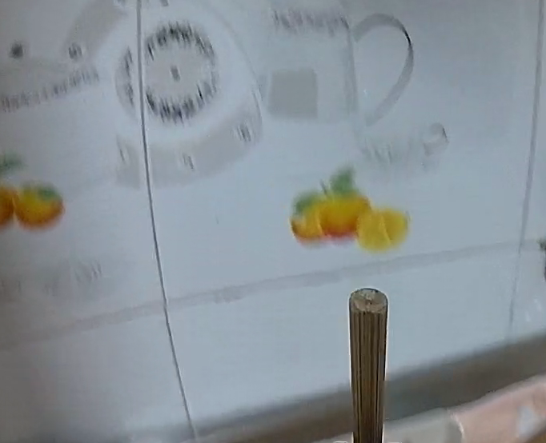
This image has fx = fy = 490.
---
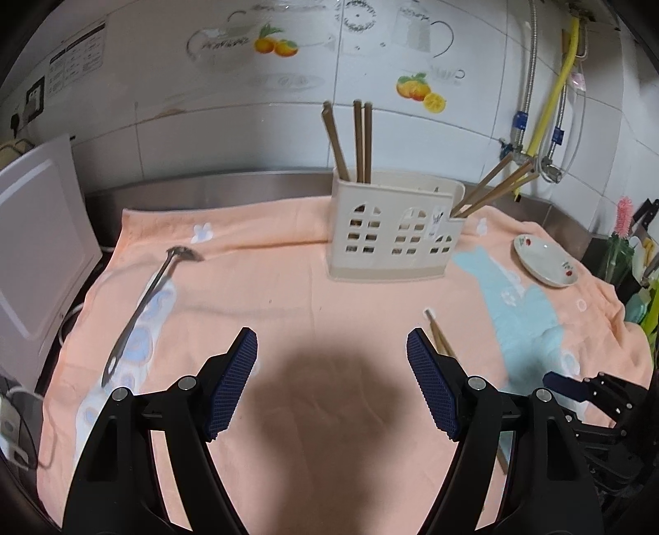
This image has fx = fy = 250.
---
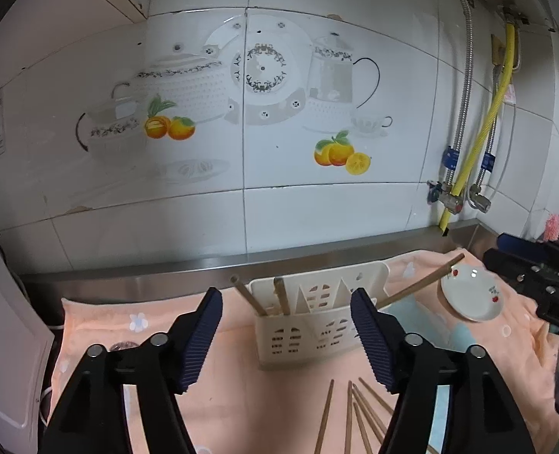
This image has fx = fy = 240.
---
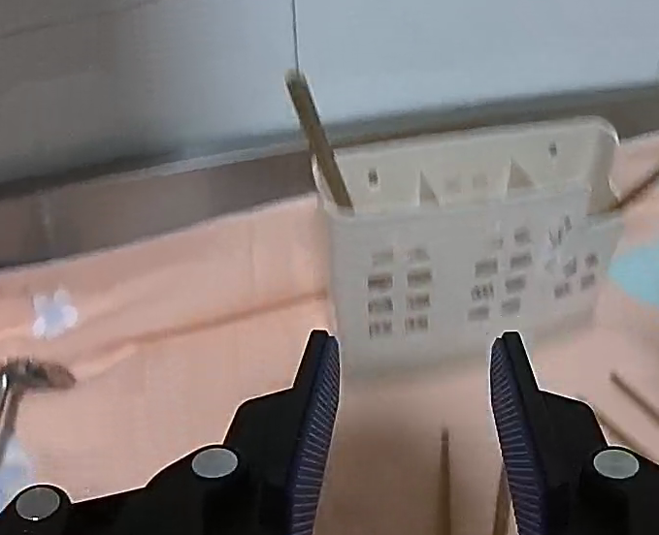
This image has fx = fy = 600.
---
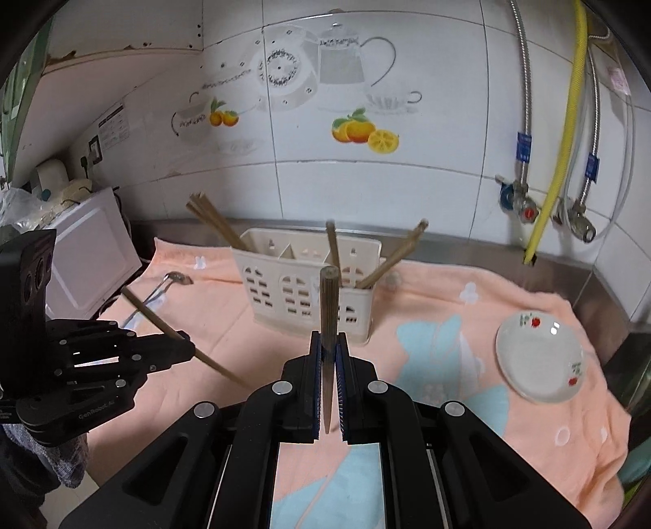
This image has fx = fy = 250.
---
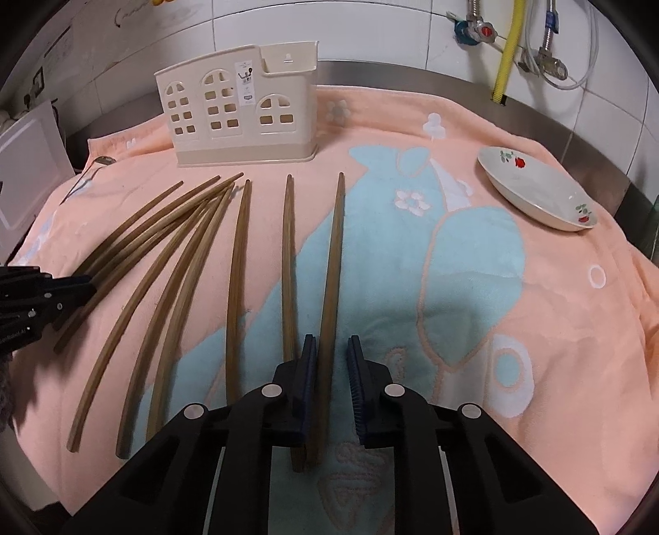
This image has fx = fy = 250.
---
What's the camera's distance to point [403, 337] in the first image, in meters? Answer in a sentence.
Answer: Seen from the camera, point [403, 337] in the first image lies at a depth of 0.421m.
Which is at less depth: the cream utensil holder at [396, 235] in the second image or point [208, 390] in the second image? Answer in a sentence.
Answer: Looking at the cream utensil holder at [396, 235] in the second image and point [208, 390] in the second image, what sits nearer the lens is point [208, 390] in the second image.
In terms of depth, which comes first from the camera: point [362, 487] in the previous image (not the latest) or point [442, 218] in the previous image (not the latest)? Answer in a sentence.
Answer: Of point [362, 487] in the previous image (not the latest) and point [442, 218] in the previous image (not the latest), the shallower in depth is point [362, 487] in the previous image (not the latest).
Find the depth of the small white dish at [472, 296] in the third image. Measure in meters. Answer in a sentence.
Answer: The distance between the camera and the small white dish at [472, 296] in the third image comes out to 0.407m.
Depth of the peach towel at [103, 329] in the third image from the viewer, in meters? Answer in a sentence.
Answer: Measured from the camera, the peach towel at [103, 329] in the third image is 0.317m away.
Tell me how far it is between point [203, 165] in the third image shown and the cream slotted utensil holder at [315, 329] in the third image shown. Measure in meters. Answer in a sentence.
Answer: The distance from point [203, 165] in the third image shown to the cream slotted utensil holder at [315, 329] in the third image shown is 0.248m.
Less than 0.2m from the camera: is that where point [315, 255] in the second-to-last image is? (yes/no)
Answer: no
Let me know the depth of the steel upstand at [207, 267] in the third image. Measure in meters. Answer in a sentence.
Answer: The steel upstand at [207, 267] in the third image has a depth from the camera of 0.346m.
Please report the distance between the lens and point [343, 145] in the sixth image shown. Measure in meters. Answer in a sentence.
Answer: Relative to the camera, point [343, 145] in the sixth image shown sits at a depth of 0.298m.
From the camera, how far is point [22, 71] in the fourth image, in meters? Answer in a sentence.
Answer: Point [22, 71] in the fourth image is at a depth of 0.347m.
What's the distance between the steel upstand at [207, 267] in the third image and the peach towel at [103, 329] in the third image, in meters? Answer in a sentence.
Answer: The distance separating the steel upstand at [207, 267] in the third image and the peach towel at [103, 329] in the third image is roughly 0.251m.
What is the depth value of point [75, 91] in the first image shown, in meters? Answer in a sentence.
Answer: In camera coordinates, point [75, 91] in the first image shown has a depth of 0.299m.
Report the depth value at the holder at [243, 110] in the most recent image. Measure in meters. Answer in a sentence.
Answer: The photo places the holder at [243, 110] in the most recent image at a depth of 0.214m.
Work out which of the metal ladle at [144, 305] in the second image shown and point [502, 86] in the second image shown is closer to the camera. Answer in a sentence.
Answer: Of the metal ladle at [144, 305] in the second image shown and point [502, 86] in the second image shown, the one in front from the camera's view is the metal ladle at [144, 305] in the second image shown.
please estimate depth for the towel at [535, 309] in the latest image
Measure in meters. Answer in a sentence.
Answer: The depth of the towel at [535, 309] in the latest image is 0.137m.
